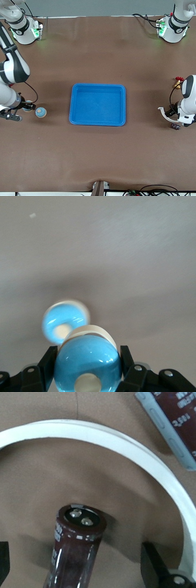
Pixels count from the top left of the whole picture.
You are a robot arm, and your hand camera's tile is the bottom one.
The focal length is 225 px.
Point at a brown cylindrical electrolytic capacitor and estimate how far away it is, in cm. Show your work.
Location: (74, 555)
Edge pixels: (52, 552), (94, 560)
Size in pixels = √((94 - 52)² + (560 - 552)²) = 43 px
Real size ≈ 2.5 cm
Depth = focal length × real size / size in pixels = 225 × 2.5 / 43 = 13.1 cm
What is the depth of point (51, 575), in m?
0.134
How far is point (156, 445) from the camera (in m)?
0.127
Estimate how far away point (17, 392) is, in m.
0.129
